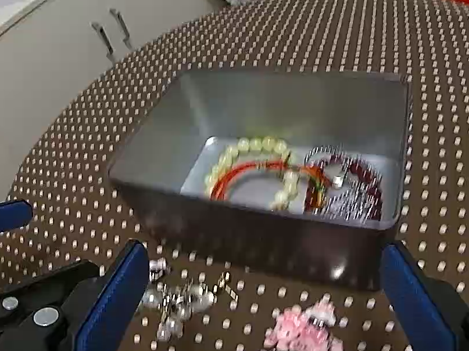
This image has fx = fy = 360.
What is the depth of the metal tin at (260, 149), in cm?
20.1
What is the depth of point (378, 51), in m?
0.309
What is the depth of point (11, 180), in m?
0.639
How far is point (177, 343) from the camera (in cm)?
16.8
